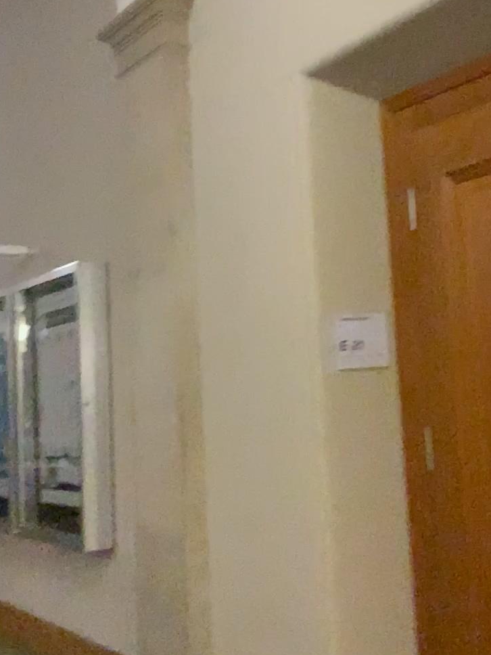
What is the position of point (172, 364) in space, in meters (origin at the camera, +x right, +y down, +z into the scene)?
(-0.32, 0.16, 4.93)

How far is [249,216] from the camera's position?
440 cm

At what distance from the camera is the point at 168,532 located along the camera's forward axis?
16.1 ft

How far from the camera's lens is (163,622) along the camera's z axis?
4916 mm

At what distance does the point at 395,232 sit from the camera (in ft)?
13.2

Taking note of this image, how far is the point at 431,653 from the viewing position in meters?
3.94

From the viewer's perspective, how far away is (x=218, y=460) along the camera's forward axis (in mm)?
4618

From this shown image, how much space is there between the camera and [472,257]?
366 cm

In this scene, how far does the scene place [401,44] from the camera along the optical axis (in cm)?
365

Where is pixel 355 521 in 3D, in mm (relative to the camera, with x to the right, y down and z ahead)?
(400, 700, 3958)

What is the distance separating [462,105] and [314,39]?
625 mm

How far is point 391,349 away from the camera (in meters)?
4.03

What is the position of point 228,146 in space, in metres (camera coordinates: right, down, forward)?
(-0.07, -0.77, 4.55)
